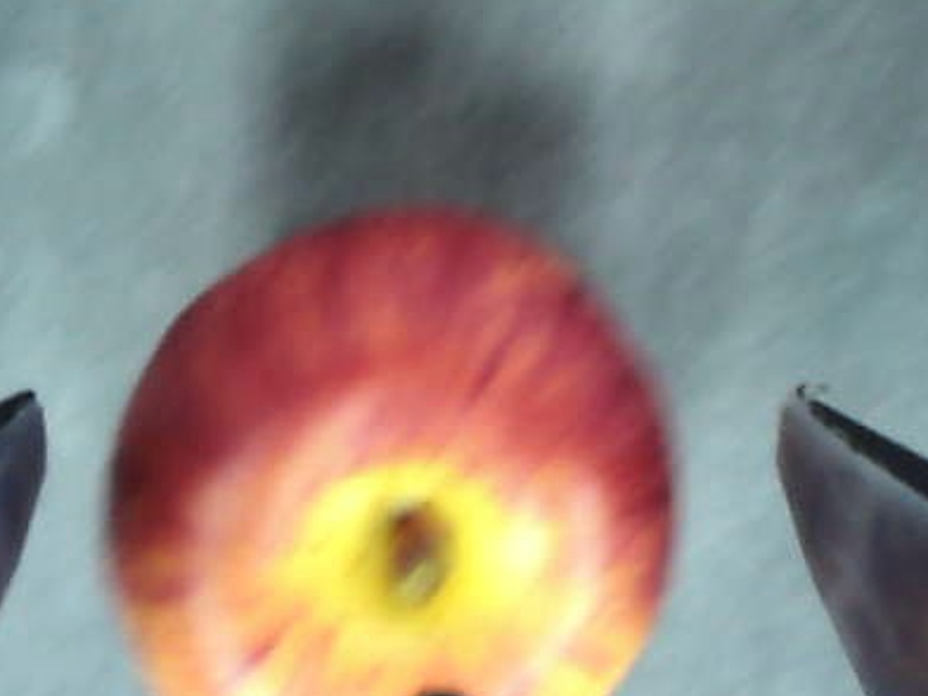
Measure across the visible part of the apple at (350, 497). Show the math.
Real size ≈ 6.7 cm
Opposite edges: (110, 523), (668, 465)
Size in the image = sqrt((668 - 110)^2 + (523 - 465)^2) = 561 px
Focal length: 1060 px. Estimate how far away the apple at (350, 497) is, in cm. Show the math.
Depth = focal length * real size / size in the image = 1060 * 6.7 / 561 = 12.7 cm
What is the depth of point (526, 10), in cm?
18.9
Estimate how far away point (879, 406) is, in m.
0.183
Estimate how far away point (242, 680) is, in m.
0.121
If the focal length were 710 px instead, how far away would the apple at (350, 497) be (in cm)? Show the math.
Depth = focal length * real size / size in the image = 710 * 6.7 / 561 = 8.5 cm
